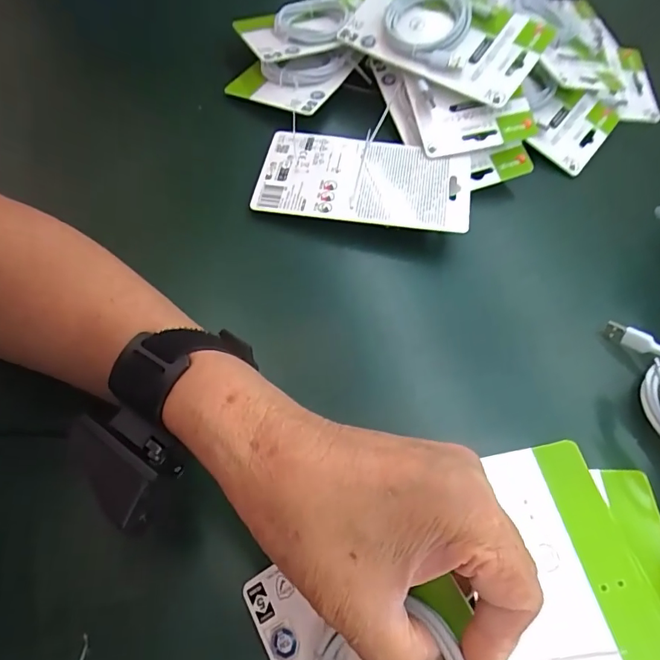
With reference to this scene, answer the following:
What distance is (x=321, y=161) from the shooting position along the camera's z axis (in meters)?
0.418

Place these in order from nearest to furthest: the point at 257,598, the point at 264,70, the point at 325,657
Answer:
the point at 325,657 → the point at 257,598 → the point at 264,70

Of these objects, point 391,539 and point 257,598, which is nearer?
point 391,539

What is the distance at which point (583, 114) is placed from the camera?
0.442m

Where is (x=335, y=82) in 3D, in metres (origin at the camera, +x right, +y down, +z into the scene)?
(0.005, -0.236, 0.456)

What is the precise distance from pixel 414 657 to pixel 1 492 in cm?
24.2

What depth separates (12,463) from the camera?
27.9 centimetres

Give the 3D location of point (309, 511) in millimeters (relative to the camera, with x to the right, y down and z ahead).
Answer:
(-8, 69, 181)

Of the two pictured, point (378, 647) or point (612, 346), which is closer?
point (378, 647)

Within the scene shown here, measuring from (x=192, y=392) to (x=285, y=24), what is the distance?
15.67 inches

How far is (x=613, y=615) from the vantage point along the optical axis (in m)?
0.266

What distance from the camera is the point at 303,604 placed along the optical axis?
238 millimetres

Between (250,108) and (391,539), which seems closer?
(391,539)

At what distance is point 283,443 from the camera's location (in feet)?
0.641

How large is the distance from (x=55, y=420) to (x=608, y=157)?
1.618 ft

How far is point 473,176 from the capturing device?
410 millimetres

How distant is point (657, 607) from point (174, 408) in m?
0.288

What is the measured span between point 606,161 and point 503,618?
41.7 cm

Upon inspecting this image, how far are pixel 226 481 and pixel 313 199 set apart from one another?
0.266 meters

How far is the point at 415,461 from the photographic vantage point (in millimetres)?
185

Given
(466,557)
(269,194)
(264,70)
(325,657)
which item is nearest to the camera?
(466,557)

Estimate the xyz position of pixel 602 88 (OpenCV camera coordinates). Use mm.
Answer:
(254, -225, 447)

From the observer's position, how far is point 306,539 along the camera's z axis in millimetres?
180
